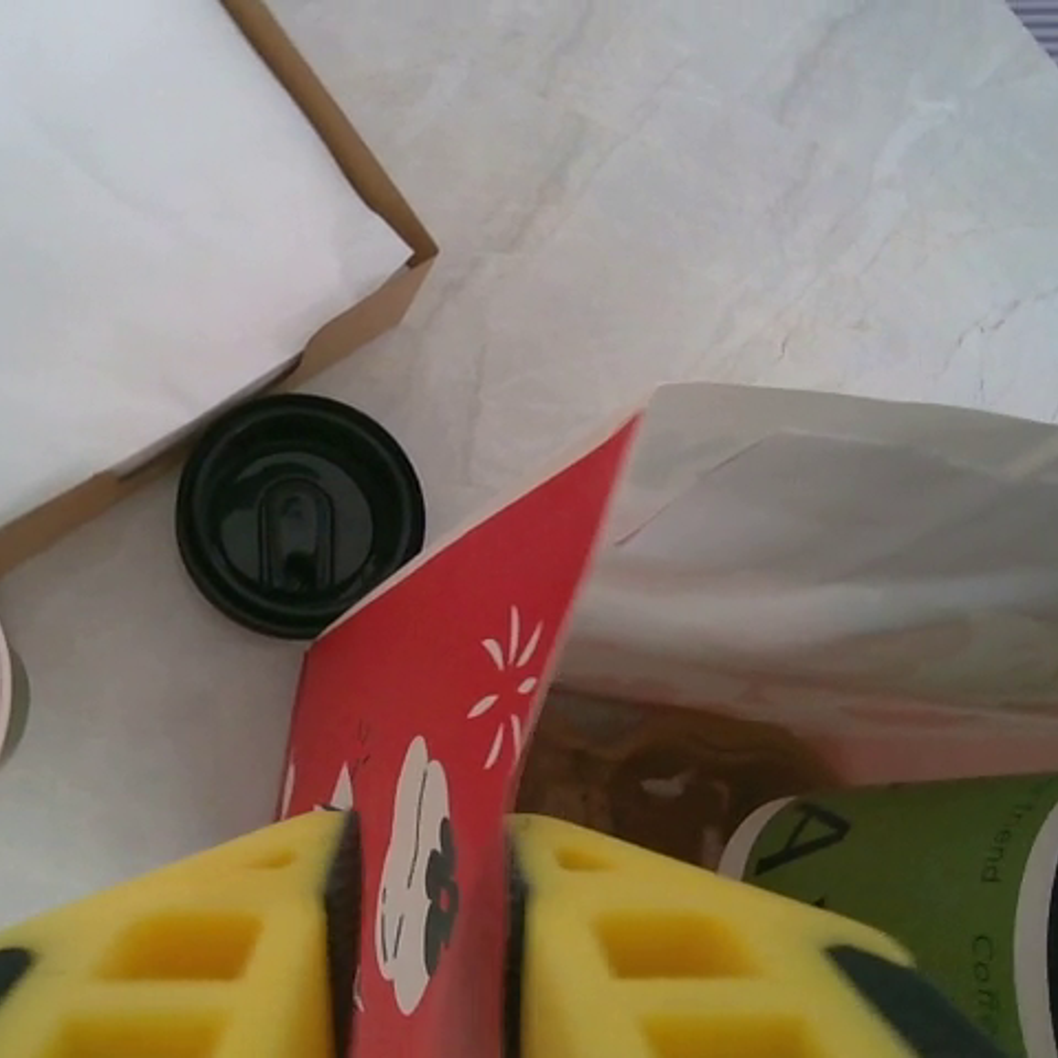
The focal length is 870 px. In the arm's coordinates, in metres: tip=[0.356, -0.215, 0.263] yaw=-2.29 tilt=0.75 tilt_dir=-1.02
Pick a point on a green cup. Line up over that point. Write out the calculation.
Green cup: pixel (904, 882)
Where the gripper would land: (420, 856)
Offset right in the image ≈ 0.115 m
Offset up in the image ≈ -0.015 m
Image right, in the arm's axes = (cos(yaw), sin(yaw)) = (cos(-2.29), sin(-2.29)) = (-0.659, -0.752)
Image up, in the arm's axes = (-sin(yaw), cos(yaw)) = (0.752, -0.659)
Move = offset right × image right + offset up × image up = 0.115 × (-0.659, -0.752) + (-0.015) × (0.752, -0.659) = (-0.087, -0.077) m
Target = tip + move = (0.356, -0.215) + (-0.087, -0.077) = (0.269, -0.292) m
Length of the move = √((-0.087)² + (-0.077)²) = 0.116 m
Lined up already (within 0.02 m)? 0.116 ≥ 0.02, so no
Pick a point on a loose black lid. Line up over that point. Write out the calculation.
Loose black lid: pixel (303, 514)
Where the gripper would land: (420, 856)
Offset right in the image ≈ 0.013 m (measured parallel to the ground, though from here the point appears left of the landing spot)
Offset up in the image ≈ 0.100 m
Image right, in the arm's axes = (cos(yaw), sin(yaw)) = (cos(-2.29), sin(-2.29)) = (-0.659, -0.752)
Image up, in the arm's axes = (-sin(yaw), cos(yaw)) = (0.752, -0.659)
Move = offset right × image right + offset up × image up = 0.013 × (-0.659, -0.752) + 0.100 × (0.752, -0.659) = (0.067, -0.076) m
Target = tip + move = (0.356, -0.215) + (0.067, -0.076) = (0.423, -0.291) m
Length of the move = √(0.067² + (-0.076)²) = 0.101 m
Lined up already (within 0.02 m)? 0.101 ≥ 0.02, so no
